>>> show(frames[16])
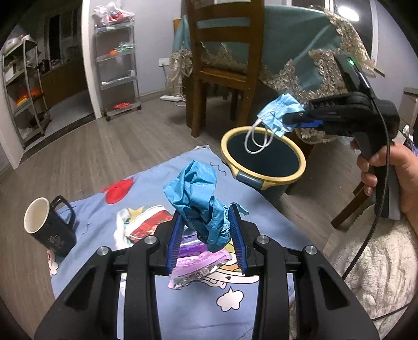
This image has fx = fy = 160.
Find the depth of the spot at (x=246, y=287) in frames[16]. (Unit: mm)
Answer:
Measured from the camera, the spot at (x=246, y=287) in frames[16] is 213mm away.
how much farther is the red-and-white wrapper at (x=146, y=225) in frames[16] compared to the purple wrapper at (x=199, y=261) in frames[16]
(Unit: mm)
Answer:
With the purple wrapper at (x=199, y=261) in frames[16] set to zero depth, the red-and-white wrapper at (x=146, y=225) in frames[16] sits at 36mm.
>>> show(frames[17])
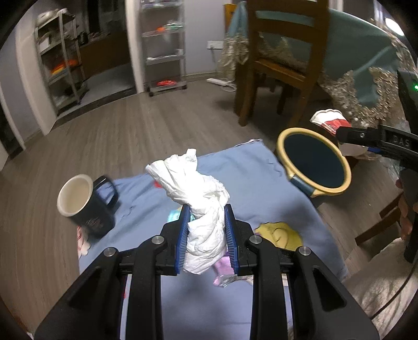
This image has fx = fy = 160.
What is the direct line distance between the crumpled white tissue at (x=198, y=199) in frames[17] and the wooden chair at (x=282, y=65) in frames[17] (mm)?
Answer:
The crumpled white tissue at (x=198, y=199) in frames[17] and the wooden chair at (x=282, y=65) in frames[17] sit about 727mm from each other.
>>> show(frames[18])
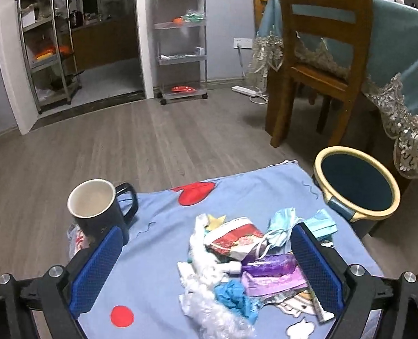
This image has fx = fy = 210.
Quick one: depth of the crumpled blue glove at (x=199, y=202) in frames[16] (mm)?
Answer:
The camera sees the crumpled blue glove at (x=199, y=202) in frames[16] at a depth of 99mm.
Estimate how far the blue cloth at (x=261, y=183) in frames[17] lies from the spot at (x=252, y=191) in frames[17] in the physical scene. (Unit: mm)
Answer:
The estimated distance from the blue cloth at (x=261, y=183) in frames[17] to the spot at (x=252, y=191) in frames[17] is 31mm.
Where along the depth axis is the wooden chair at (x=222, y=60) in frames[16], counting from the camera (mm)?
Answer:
The wooden chair at (x=222, y=60) in frames[16] appears at a camera distance of 607mm.
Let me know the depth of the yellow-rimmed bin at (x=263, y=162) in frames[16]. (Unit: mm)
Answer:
The camera's distance to the yellow-rimmed bin at (x=263, y=162) in frames[16] comes out to 599mm.
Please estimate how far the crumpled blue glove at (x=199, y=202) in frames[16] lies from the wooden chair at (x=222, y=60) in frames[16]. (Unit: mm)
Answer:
The actual distance between the crumpled blue glove at (x=199, y=202) in frames[16] and the wooden chair at (x=222, y=60) in frames[16] is close to 732mm.
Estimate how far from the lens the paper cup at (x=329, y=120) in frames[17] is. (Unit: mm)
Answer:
The z-distance from the camera to the paper cup at (x=329, y=120) in frames[17] is 159mm.
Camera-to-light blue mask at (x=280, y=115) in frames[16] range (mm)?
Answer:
Measured from the camera, the light blue mask at (x=280, y=115) in frames[16] is 231mm away.
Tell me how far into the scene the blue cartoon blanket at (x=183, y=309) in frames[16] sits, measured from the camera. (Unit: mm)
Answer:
The blue cartoon blanket at (x=183, y=309) in frames[16] sits 184mm from the camera.
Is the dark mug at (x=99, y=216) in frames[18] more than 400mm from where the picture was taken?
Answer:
No
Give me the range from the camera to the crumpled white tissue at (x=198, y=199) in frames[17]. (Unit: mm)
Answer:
From where the picture was taken, the crumpled white tissue at (x=198, y=199) in frames[17] is about 119mm away.
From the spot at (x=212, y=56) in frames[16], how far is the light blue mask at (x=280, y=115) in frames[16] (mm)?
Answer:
The distance of the spot at (x=212, y=56) in frames[16] from the light blue mask at (x=280, y=115) in frames[16] is about 615mm.
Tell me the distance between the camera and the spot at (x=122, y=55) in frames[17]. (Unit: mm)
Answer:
The spot at (x=122, y=55) in frames[17] has a depth from the camera of 2099mm.
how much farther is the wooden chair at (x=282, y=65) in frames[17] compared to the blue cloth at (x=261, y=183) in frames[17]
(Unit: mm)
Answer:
Behind the blue cloth at (x=261, y=183) in frames[17], at a greater camera distance, sits the wooden chair at (x=282, y=65) in frames[17], by 184mm.
